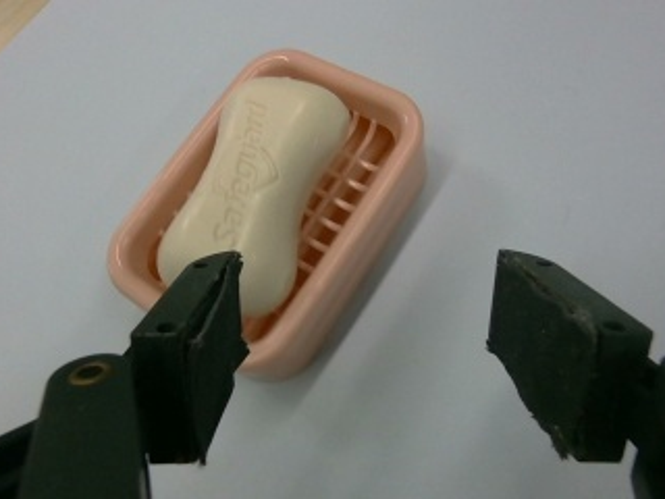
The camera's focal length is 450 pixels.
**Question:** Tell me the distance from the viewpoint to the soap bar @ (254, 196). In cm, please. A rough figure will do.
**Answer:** 15 cm

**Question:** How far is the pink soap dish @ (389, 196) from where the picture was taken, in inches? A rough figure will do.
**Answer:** 6 in

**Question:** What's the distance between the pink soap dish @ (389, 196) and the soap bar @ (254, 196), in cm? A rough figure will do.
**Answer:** 5 cm

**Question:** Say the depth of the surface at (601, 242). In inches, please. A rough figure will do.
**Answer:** 7 in

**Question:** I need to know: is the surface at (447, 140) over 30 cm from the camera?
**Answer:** no

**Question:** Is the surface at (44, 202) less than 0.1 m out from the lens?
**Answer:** no

